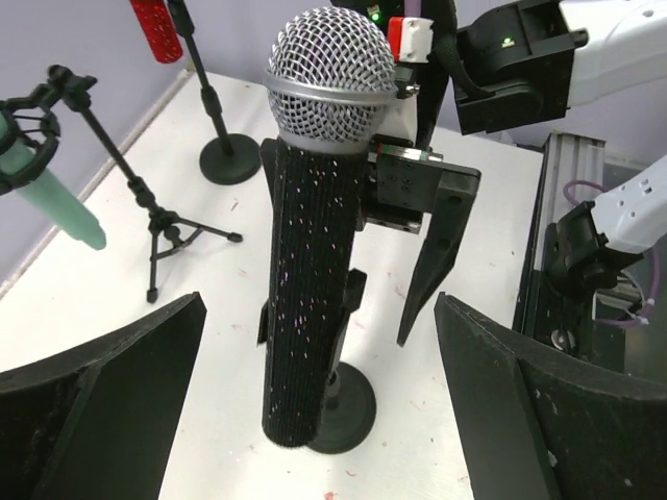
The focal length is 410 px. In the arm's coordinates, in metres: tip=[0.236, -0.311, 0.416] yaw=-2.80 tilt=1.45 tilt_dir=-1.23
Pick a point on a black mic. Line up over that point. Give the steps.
Black mic: at (329, 73)
Spot straight below the gripper: (331, 381)
Error right in the picture: about 0.006 m
Error up in the picture: about 0.065 m
Picture right, in the arm's axes = (cos(yaw), sin(yaw)) = (cos(-2.80), sin(-2.80)) = (-0.942, -0.335)
Picture up, in the arm's axes = (-sin(yaw), cos(yaw)) = (0.335, -0.942)
Move = error right * picture right + error up * picture up = 0.006 * (-0.942, -0.335) + 0.065 * (0.335, -0.942) = (0.016, -0.063) m
New position = tip + move = (0.236, -0.311) + (0.016, -0.063) = (0.252, -0.374) m
Length of the move = sqrt(0.016^2 + (-0.063)^2) = 0.065 m
Lined up already (within 0.02 m)? 0.065 >= 0.02, so no
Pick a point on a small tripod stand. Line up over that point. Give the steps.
Small tripod stand: at (68, 88)
Spot straight below the gripper: (331, 381)
Error right in the picture: about -0.233 m
Error up in the picture: about 0.252 m
Picture right, in the arm's axes = (cos(yaw), sin(yaw)) = (cos(-2.80), sin(-2.80)) = (-0.942, -0.335)
Picture up, in the arm's axes = (-sin(yaw), cos(yaw)) = (0.335, -0.942)
Move = error right * picture right + error up * picture up = -0.233 * (-0.942, -0.335) + 0.252 * (0.335, -0.942) = (0.304, -0.159) m
New position = tip + move = (0.236, -0.311) + (0.304, -0.159) = (0.540, -0.470) m
Length of the move = sqrt(0.304^2 + (-0.159)^2) = 0.343 m
Lined up already (within 0.02 m)? 0.343 >= 0.02, so no
